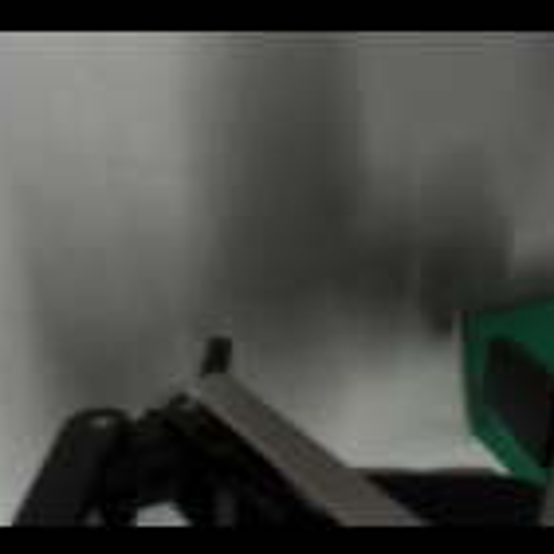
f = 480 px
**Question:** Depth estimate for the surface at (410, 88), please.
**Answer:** Around 15.7 cm

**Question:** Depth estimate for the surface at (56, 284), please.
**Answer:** Around 15.9 cm

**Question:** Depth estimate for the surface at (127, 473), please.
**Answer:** Around 9.9 cm

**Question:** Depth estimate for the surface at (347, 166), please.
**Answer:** Around 16.1 cm

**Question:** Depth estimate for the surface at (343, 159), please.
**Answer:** Around 16.0 cm

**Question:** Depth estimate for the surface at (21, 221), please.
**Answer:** Around 15.3 cm

